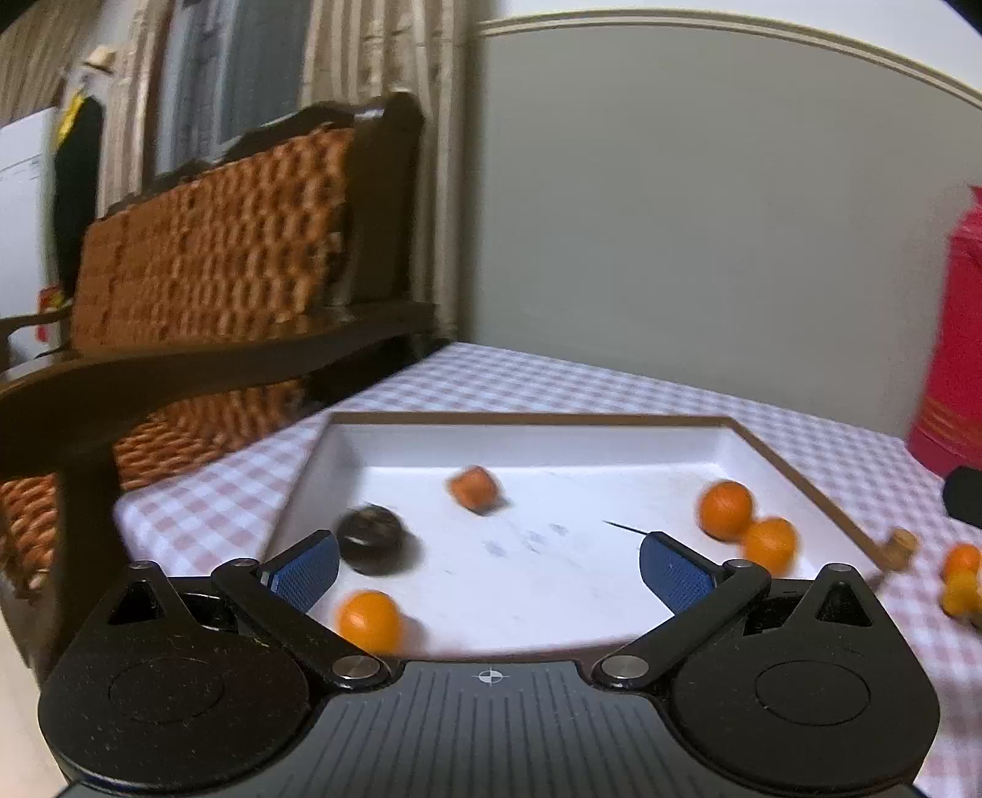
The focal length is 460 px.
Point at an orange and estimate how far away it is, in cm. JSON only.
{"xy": [371, 620], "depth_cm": 17.6}
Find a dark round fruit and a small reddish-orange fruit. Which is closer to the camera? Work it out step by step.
Dark round fruit: at (371, 539), depth ≈ 22.8 cm
Small reddish-orange fruit: at (474, 488), depth ≈ 28.5 cm
Compare the depths: 22.8 < 28.5
Closer to the camera: dark round fruit
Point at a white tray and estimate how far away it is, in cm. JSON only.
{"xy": [540, 423], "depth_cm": 34.0}
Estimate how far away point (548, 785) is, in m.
0.039
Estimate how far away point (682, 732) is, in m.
0.046
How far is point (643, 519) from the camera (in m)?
0.296
